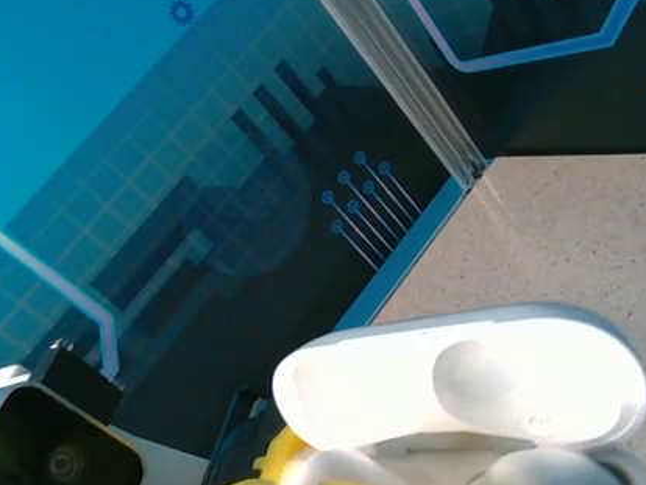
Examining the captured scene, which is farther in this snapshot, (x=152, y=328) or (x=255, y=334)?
(x=255, y=334)

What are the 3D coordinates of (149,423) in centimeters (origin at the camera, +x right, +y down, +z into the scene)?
(-21.9, 22.7, 74.3)

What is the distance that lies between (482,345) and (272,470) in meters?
0.07

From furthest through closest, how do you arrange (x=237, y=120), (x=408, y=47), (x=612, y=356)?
(x=408, y=47), (x=237, y=120), (x=612, y=356)

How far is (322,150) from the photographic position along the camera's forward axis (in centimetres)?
83.2

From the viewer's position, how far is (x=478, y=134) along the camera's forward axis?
89.0 cm

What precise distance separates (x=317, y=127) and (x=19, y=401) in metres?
0.72

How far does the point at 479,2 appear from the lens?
70.1cm

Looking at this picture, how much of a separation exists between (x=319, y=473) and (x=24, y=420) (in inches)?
2.80

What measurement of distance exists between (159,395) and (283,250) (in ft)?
0.81

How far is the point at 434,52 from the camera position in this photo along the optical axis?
813 mm

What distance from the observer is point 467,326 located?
0.296 ft

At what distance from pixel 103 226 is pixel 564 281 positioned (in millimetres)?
509

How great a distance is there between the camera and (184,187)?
74.1cm

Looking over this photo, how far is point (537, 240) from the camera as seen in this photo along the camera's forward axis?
713 mm

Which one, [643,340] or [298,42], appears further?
[298,42]

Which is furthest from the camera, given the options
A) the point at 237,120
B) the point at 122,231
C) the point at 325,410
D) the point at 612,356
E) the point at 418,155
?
the point at 418,155

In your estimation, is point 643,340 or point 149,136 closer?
point 643,340

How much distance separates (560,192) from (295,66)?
0.36m

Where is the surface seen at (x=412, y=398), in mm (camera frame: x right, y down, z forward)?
(14, 25, 99)

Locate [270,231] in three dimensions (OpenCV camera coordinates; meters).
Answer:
(-0.069, -0.014, 0.805)

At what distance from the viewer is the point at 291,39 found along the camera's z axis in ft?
2.60

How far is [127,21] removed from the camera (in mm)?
687
